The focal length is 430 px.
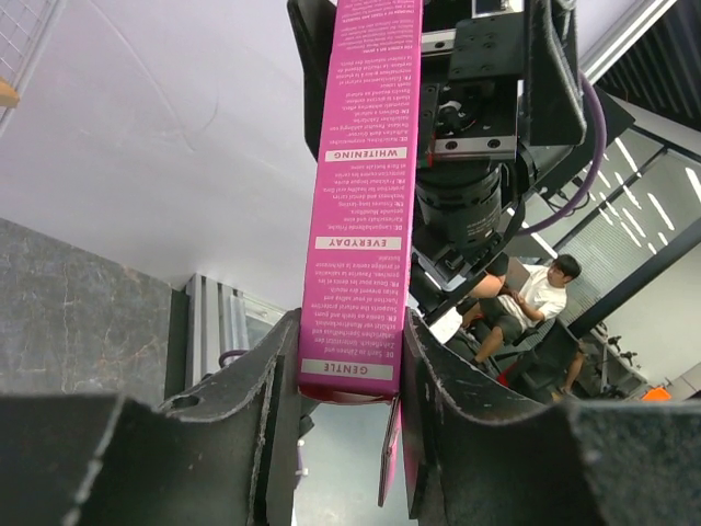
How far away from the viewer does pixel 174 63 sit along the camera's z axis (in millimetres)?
514

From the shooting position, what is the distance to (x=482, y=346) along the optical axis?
3523 millimetres

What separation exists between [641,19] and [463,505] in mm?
761

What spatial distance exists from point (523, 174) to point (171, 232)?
0.518m

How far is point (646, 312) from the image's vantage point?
357.6 centimetres

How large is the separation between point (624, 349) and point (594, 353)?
23.7 cm

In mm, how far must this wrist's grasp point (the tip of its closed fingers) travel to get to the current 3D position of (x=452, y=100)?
144

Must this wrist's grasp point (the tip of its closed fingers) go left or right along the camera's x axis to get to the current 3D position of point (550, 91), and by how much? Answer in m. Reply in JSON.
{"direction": "right", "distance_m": 0.074}

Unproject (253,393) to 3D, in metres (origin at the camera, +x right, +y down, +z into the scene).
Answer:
(-0.019, 0.023, 0.077)

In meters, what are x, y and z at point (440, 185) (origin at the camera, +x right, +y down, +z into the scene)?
(0.049, -0.046, 0.252)

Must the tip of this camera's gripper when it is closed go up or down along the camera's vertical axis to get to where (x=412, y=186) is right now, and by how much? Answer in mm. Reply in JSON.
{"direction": "up", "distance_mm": 43}

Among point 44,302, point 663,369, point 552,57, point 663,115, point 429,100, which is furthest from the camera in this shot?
point 663,115

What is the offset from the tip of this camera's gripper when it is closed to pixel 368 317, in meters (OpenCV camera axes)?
(0.005, -0.003, -0.023)

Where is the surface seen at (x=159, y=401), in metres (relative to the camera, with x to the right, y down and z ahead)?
(-0.224, 0.155, 0.482)

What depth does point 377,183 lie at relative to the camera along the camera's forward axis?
0.136 metres

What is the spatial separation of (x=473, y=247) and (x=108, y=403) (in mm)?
302

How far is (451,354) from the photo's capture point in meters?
0.101

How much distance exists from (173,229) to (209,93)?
0.675 ft

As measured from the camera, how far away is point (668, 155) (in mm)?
3785

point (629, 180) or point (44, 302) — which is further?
point (629, 180)

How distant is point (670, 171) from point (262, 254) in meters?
4.290

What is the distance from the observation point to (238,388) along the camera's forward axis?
0.265ft

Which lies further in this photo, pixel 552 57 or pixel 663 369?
pixel 663 369

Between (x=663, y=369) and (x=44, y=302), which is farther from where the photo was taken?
(x=663, y=369)

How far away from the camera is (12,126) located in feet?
1.610

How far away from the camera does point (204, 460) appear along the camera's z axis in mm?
51

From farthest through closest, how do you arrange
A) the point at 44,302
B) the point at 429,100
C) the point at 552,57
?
the point at 44,302 > the point at 429,100 > the point at 552,57
